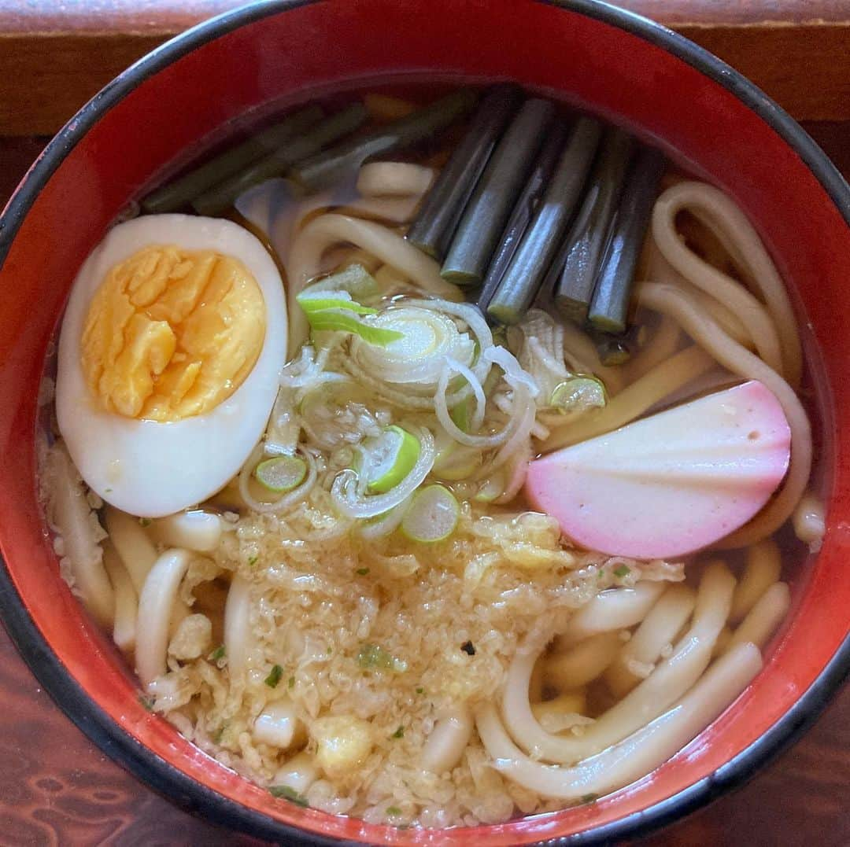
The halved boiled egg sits 23.3 cm from the camera.
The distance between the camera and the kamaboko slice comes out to 22.9 cm.
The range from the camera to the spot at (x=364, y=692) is 22.1 cm.
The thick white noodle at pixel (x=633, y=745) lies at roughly 21.8 cm from the camera.
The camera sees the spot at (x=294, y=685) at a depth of 22.2 cm.
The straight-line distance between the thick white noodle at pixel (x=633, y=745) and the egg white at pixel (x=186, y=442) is 9.6 cm.
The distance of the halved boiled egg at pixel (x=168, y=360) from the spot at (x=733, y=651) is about 11.5 cm.
